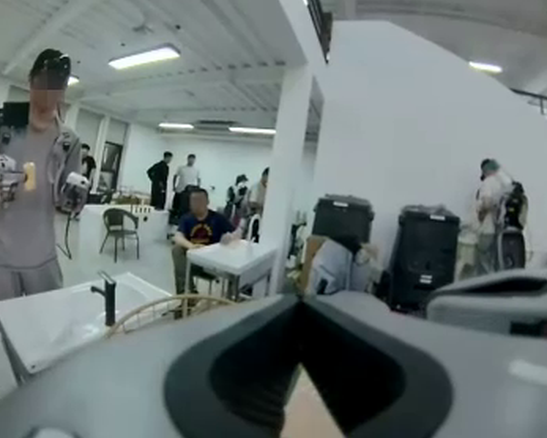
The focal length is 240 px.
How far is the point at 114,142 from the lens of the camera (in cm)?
461.6

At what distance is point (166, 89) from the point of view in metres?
3.20

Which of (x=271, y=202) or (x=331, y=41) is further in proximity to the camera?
(x=331, y=41)

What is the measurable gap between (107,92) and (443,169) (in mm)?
5648

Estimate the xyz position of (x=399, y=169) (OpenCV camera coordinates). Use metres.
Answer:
(1.509, -0.562, 2.554)

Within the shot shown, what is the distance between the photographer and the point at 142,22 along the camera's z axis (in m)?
1.47

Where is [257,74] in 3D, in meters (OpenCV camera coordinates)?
(-0.224, -1.796, 2.620)

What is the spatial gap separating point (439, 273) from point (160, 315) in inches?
83.68

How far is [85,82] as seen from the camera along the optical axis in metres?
3.44

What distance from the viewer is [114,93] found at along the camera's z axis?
3597mm

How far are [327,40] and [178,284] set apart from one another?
3726 mm

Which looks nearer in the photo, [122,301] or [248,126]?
[122,301]

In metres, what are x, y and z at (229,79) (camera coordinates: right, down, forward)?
(-0.613, -1.816, 2.761)

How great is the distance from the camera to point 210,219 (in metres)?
2.29

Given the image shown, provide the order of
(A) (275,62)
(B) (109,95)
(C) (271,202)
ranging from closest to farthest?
(C) (271,202) < (A) (275,62) < (B) (109,95)

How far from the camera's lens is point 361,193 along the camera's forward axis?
2.72 m

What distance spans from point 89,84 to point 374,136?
518.9 cm

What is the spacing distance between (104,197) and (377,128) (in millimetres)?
5156

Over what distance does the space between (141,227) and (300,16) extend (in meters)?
3.88

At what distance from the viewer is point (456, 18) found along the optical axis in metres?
3.43

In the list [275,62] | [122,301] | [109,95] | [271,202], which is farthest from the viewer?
[109,95]

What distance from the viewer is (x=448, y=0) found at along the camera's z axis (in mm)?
3071
